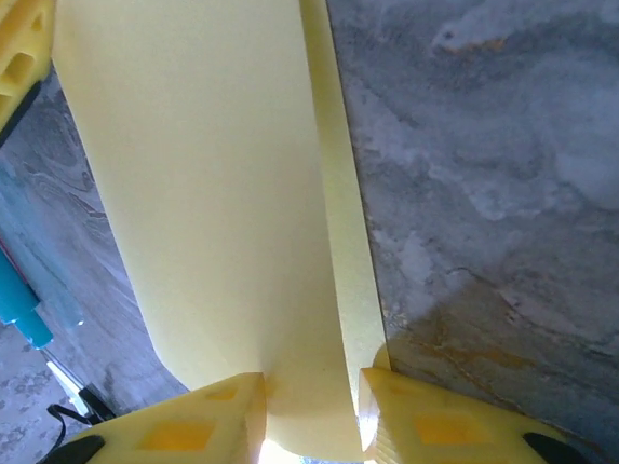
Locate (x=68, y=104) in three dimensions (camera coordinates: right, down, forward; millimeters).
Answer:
(-74, -40, 129)

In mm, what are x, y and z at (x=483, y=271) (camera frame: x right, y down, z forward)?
(25, 6, 61)

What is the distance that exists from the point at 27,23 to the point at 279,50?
0.07 meters

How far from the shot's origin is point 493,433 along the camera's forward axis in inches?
2.50

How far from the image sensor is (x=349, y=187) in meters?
0.07

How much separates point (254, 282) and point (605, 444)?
0.231ft

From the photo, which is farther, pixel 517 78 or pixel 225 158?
pixel 225 158

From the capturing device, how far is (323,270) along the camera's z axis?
8.3 cm

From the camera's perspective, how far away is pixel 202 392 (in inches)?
3.12

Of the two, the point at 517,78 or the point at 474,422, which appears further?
the point at 474,422

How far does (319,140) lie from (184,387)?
0.17m

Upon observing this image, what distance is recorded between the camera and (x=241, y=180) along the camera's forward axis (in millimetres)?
86

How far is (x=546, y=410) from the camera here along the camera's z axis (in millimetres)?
66

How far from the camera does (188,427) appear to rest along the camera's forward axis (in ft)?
0.23

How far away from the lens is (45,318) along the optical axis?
421 mm

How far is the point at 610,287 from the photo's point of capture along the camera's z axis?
0.05 meters

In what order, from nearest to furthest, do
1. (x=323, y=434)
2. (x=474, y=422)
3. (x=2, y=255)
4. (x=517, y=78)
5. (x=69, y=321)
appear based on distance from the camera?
(x=517, y=78), (x=474, y=422), (x=323, y=434), (x=69, y=321), (x=2, y=255)

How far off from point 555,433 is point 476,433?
0.01m

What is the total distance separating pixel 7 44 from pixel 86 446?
0.302ft

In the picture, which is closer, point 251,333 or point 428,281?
point 428,281

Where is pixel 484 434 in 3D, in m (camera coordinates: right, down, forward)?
(0.027, 0.031, 0.064)

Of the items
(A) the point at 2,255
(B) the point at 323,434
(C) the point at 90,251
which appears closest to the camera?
(B) the point at 323,434
